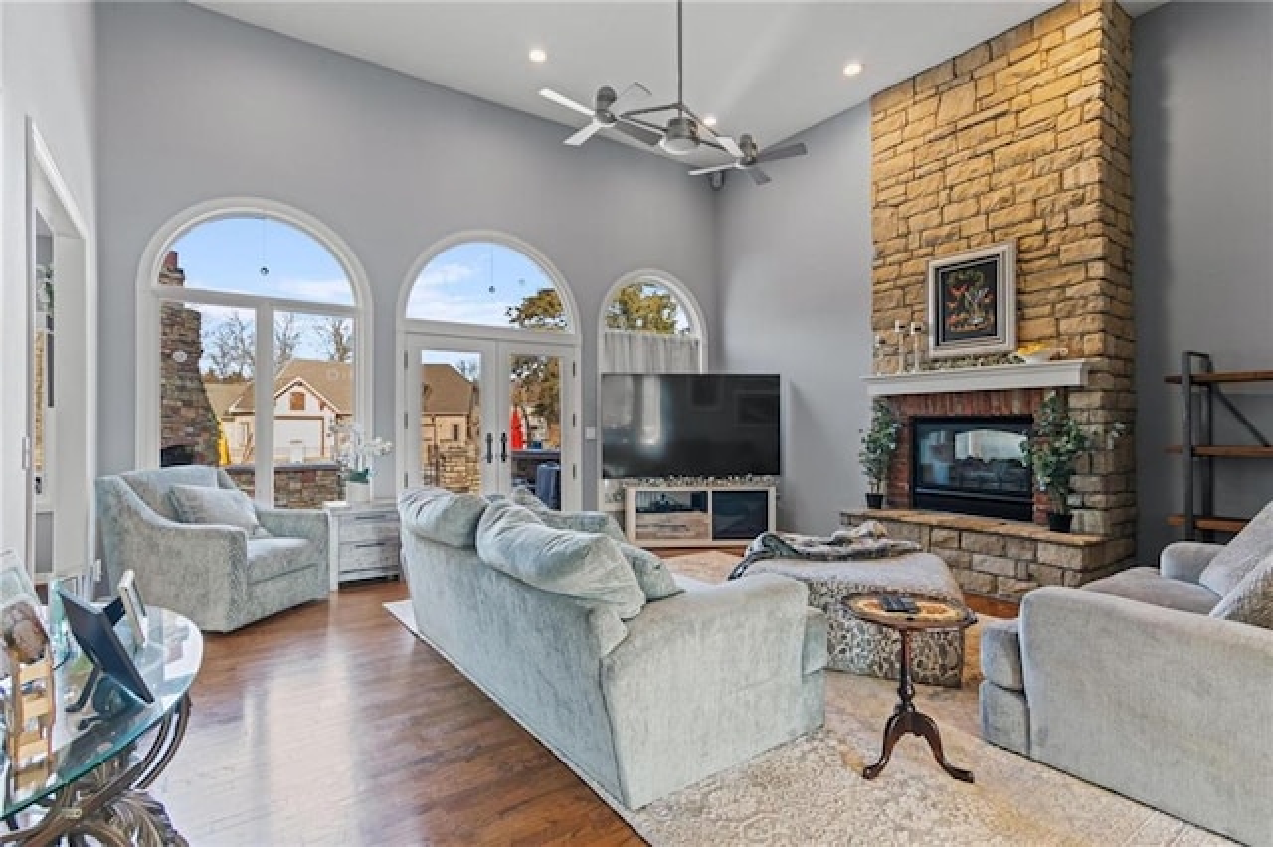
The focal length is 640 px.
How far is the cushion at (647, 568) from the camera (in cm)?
231.2
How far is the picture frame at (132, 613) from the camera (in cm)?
175.5
